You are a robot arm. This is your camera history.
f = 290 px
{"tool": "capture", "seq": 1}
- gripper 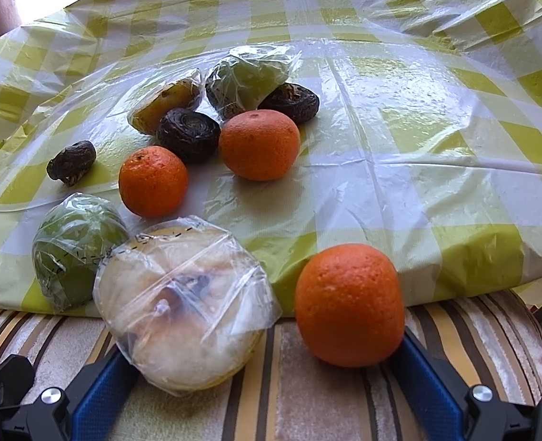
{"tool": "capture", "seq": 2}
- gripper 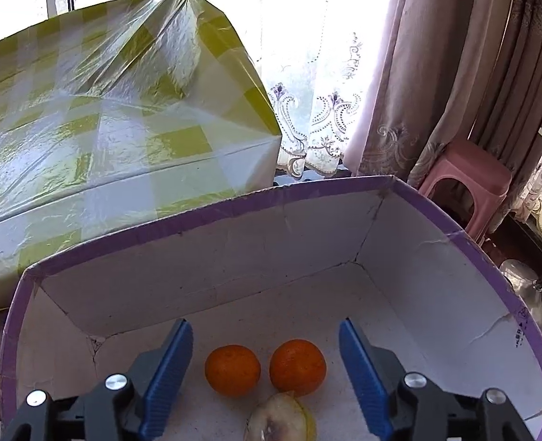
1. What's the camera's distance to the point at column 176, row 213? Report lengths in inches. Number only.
7.2
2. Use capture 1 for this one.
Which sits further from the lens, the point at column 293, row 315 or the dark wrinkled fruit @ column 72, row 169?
dark wrinkled fruit @ column 72, row 169
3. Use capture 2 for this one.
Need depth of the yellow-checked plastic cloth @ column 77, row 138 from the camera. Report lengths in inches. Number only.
10.5
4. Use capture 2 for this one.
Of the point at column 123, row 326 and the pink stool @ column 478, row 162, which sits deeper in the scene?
pink stool @ column 478, row 162
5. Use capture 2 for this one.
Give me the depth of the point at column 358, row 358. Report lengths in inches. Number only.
3.5
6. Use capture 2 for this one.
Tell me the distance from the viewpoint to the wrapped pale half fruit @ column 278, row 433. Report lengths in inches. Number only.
5.7
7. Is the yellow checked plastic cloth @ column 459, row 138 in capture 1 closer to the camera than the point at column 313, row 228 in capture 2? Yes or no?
yes
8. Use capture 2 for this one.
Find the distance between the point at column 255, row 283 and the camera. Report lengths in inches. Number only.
10.4
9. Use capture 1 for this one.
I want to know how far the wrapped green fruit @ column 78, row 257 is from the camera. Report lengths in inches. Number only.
4.5
